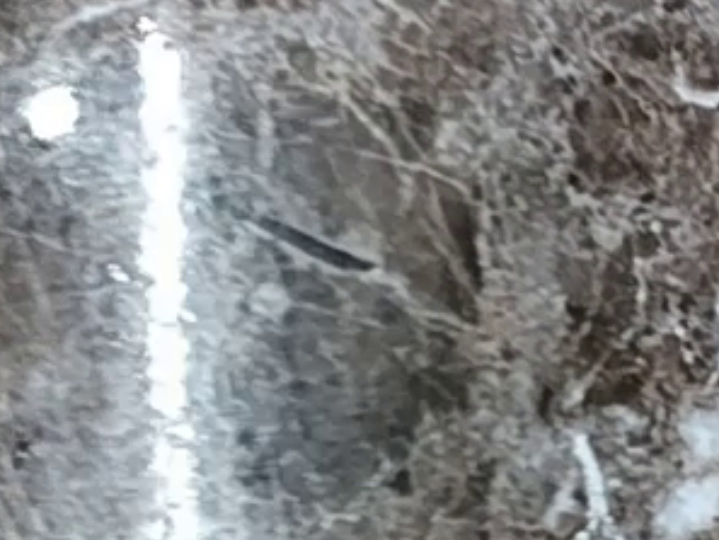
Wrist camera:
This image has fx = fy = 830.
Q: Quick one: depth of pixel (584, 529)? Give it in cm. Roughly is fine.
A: about 10 cm
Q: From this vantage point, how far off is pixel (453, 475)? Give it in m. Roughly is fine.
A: about 0.10 m
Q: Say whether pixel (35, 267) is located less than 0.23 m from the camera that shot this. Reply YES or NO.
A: YES
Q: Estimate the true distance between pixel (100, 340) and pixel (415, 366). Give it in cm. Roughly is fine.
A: about 4 cm
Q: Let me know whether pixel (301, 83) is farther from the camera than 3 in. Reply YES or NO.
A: YES
